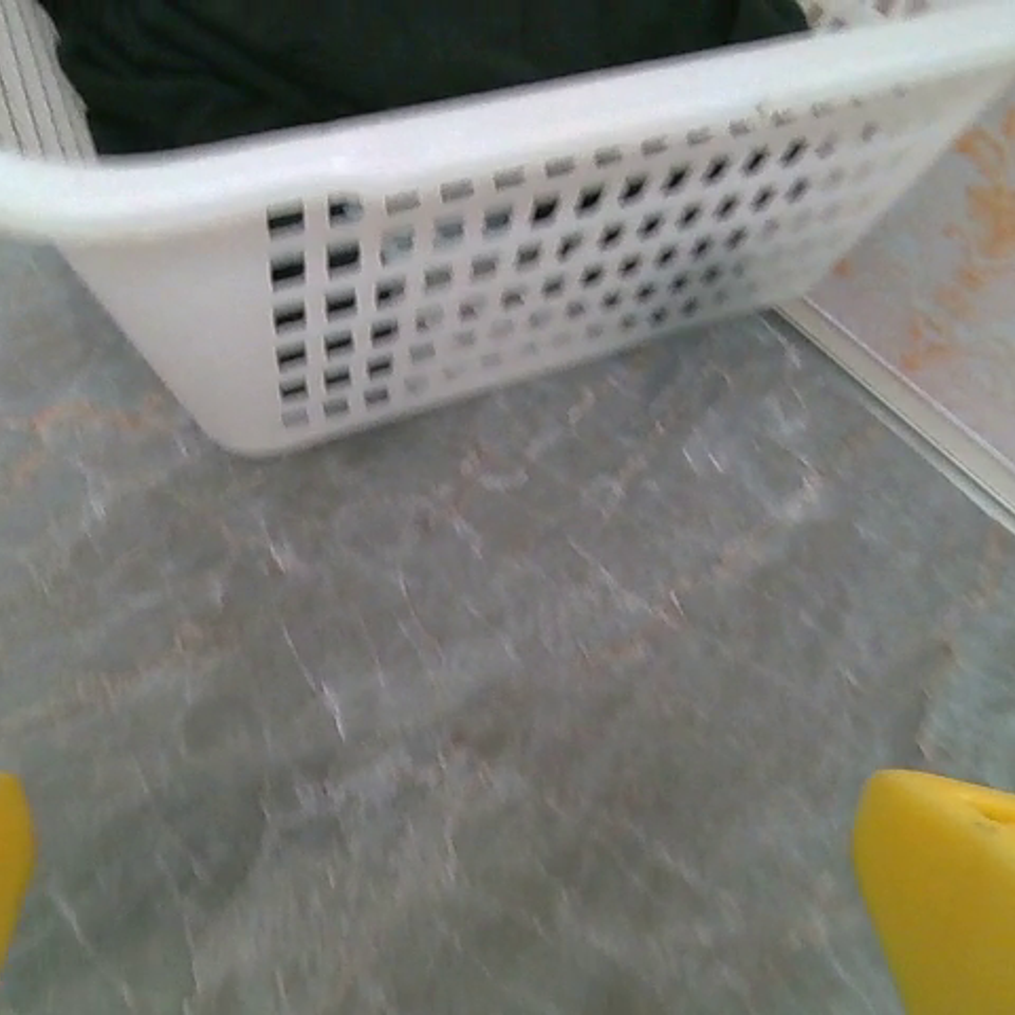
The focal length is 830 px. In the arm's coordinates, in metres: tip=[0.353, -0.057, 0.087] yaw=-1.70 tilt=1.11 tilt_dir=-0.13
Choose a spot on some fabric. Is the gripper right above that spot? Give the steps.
Fabric: pixel (170, 72)
Going straight down, the gripper lands at: (444, 937)
Gap right in the picture: about -0.082 m
Gap up in the picture: about 0.224 m
Picture right, in the arm's axes = (cos(yaw), sin(yaw)) = (cos(-1.70), sin(-1.70)) = (-0.129, -0.992)
Picture up, in the arm's axes = (-sin(yaw), cos(yaw)) = (0.992, -0.129)
Move = gap right * picture right + gap up * picture up = -0.082 * (-0.129, -0.992) + 0.224 * (0.992, -0.129) = (0.233, 0.052) m
Goal = tip + move = (0.353, -0.057) + (0.233, 0.052) = (0.586, -0.005) m
Length of the move = sqrt(0.233^2 + 0.052^2) = 0.239 m
Lined up (within 0.02 m)? 0.239 >= 0.02, so no
